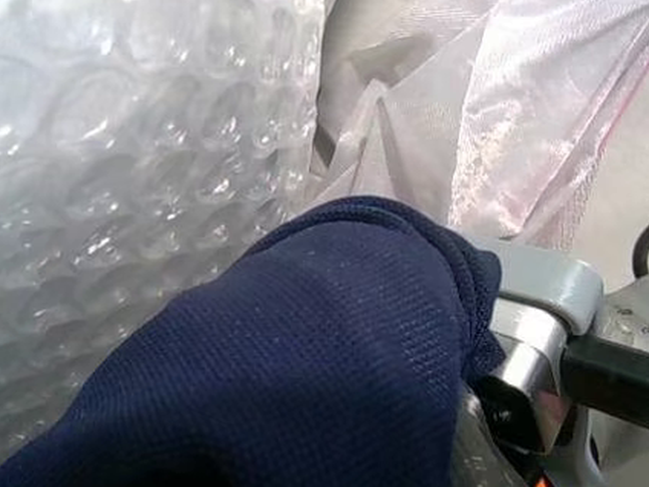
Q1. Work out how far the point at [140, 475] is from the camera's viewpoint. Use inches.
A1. 2.4

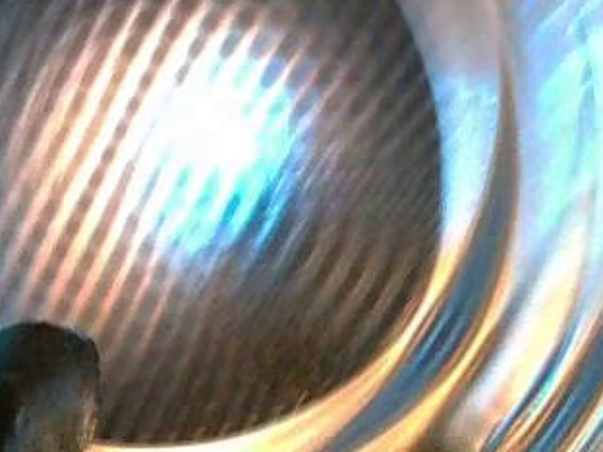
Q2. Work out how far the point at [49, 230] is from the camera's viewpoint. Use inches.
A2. 14.3

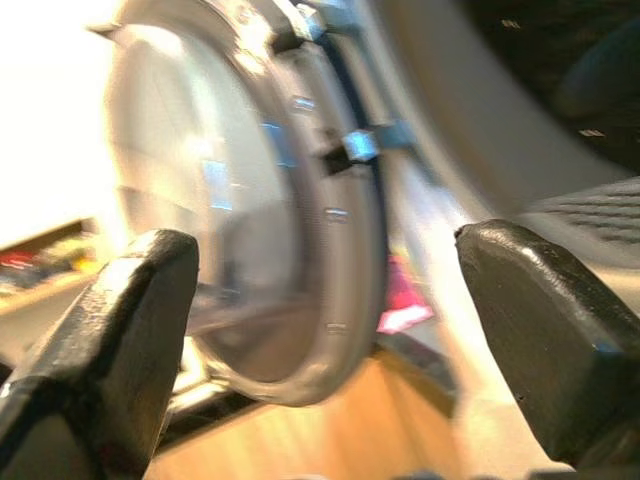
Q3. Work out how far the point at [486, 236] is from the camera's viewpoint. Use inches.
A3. 3.4

